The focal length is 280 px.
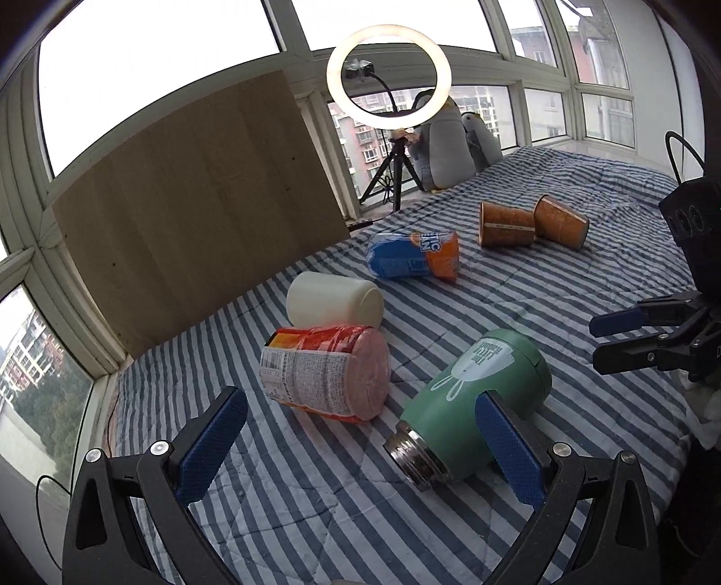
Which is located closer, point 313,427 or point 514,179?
point 313,427

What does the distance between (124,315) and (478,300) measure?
2.081 feet

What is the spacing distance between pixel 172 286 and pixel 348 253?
13.90 inches

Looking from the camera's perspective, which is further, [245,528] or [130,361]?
[130,361]

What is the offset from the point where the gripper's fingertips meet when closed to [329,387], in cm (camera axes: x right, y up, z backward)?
(-2.4, -2.6, -7.0)

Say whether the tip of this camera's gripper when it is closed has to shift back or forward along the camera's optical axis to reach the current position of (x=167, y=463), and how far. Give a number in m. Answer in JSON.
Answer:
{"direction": "back", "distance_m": 0.075}

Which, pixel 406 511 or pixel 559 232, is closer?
pixel 406 511

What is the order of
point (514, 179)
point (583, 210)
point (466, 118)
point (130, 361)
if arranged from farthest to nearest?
point (466, 118), point (514, 179), point (130, 361), point (583, 210)

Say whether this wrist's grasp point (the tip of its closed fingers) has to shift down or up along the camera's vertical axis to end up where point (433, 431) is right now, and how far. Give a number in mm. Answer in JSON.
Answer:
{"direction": "down", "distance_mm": 43}

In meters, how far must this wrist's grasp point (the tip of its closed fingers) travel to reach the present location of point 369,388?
0.099

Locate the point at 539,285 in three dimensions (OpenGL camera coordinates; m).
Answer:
(0.229, 0.027, -0.304)

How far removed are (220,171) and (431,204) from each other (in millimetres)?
449

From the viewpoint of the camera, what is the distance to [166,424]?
0.291 meters

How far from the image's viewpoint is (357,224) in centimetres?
61.9

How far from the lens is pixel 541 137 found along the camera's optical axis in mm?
996

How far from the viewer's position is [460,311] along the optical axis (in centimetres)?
31.5

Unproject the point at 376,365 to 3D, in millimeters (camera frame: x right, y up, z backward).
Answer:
(13, -51, -236)

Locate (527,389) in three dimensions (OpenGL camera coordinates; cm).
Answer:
(11.3, -5.7, -15.9)

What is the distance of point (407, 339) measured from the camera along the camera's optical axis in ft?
1.009

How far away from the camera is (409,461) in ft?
0.503

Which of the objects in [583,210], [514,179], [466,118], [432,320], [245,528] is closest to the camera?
[245,528]

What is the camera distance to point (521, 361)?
16.5 cm

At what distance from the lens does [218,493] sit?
204mm

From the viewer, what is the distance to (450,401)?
6.39 inches

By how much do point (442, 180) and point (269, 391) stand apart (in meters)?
0.662

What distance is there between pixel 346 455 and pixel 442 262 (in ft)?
0.822

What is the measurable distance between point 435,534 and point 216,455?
168 mm
